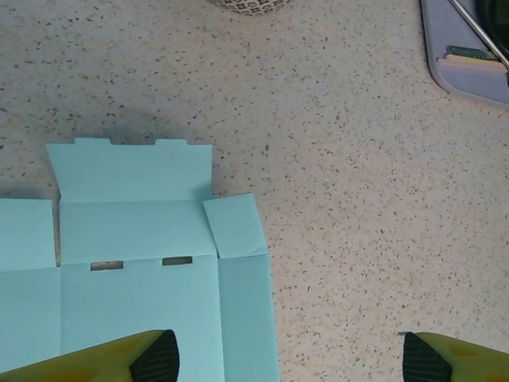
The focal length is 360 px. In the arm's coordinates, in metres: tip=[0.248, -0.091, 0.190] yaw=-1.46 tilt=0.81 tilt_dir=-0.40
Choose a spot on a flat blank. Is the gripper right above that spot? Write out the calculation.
Flat blank: at (140, 302)
Going straight down, the gripper lands at: (179, 315)
Error right in the image ≈ -0.025 m
Error up in the image ≈ 0.008 m
Image right, in the arm's axes = (cos(yaw), sin(yaw)) = (cos(-1.46), sin(-1.46)) = (0.111, -0.994)
Image up, in the arm's axes = (-sin(yaw), cos(yaw)) = (0.994, 0.111)
Move = error right × image right + error up × image up = -0.025 × (0.111, -0.994) + 0.008 × (0.994, 0.111) = (0.005, 0.026) m
Goal = tip + move = (0.248, -0.091) + (0.005, 0.026) = (0.253, -0.065) m
Length of the move = √(0.005² + 0.026²) = 0.026 m
Lined up (within 0.02 m)? 0.026 ≥ 0.02, so no
